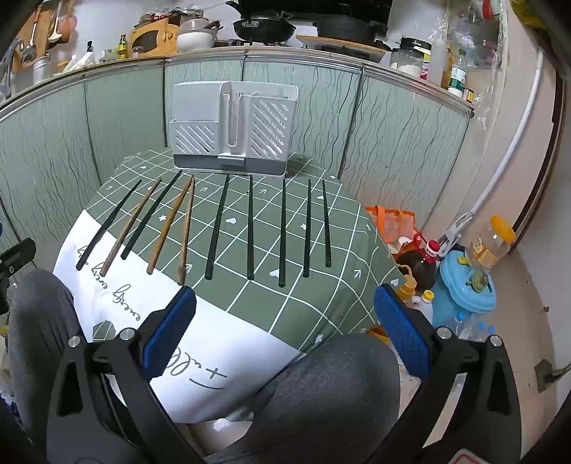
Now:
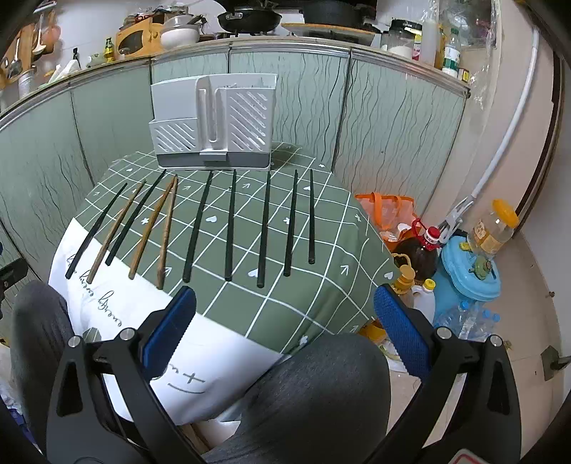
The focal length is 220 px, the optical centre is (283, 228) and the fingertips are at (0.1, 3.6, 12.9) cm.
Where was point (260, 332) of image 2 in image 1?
[282, 329]
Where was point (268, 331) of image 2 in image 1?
[289, 327]
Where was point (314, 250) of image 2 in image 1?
[331, 255]
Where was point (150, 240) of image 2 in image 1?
[169, 237]
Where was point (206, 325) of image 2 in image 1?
[230, 320]
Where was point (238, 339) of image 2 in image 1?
[261, 335]
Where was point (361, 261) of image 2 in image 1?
[371, 267]
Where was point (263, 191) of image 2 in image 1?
[280, 197]
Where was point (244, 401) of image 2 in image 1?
[259, 399]
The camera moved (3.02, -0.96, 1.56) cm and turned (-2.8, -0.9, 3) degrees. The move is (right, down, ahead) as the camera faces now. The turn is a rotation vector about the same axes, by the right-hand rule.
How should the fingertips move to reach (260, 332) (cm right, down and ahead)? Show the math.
Match in image 1: (282, 329)
Lens distortion: too large to triangulate
Depth by eye ≈ 19.7 cm
Right of the camera ≈ -2.2 cm
Down from the camera ≈ 10.2 cm
Offset = (right, down, depth) − fingertips = (-2.2, 10.2, 19.7) − (0.1, 3.6, 12.9) = (-2.3, 6.6, 6.8) cm
If I closed now, would that point be between the fingertips? no
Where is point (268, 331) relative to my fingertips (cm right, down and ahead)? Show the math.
Match in image 1: (289, 327)
Lens distortion: too large to triangulate
Depth by eye ≈ 20.1 cm
Right of the camera ≈ -1.5 cm
Down from the camera ≈ 10.2 cm
Offset = (right, down, depth) − fingertips = (-1.5, 10.2, 20.1) − (0.1, 3.6, 12.9) = (-1.6, 6.6, 7.2) cm
If I closed now, would that point be between the fingertips? no
